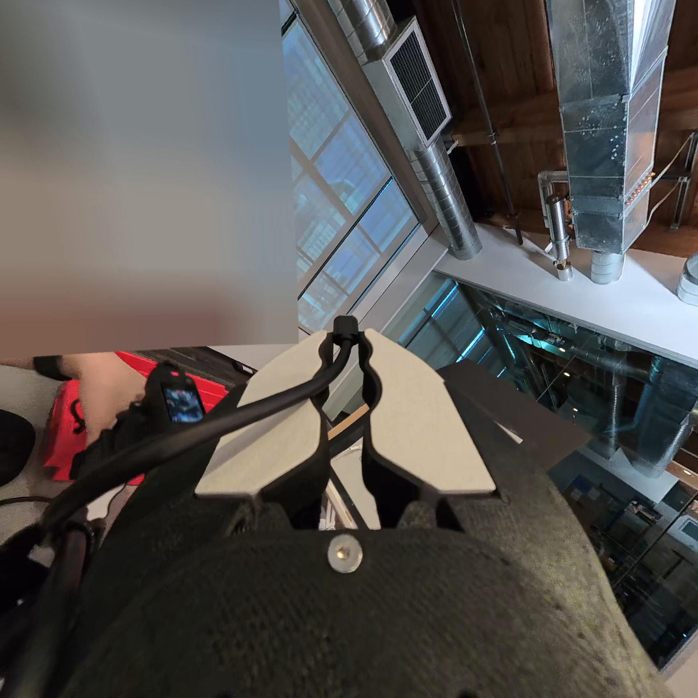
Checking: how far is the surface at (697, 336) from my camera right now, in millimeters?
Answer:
2040 mm.
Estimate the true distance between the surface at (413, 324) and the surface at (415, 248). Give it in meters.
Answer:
1.26 m.
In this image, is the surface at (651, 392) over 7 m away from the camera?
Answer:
No.
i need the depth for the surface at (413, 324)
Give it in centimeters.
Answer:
472 cm.
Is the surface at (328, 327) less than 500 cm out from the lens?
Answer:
Yes.
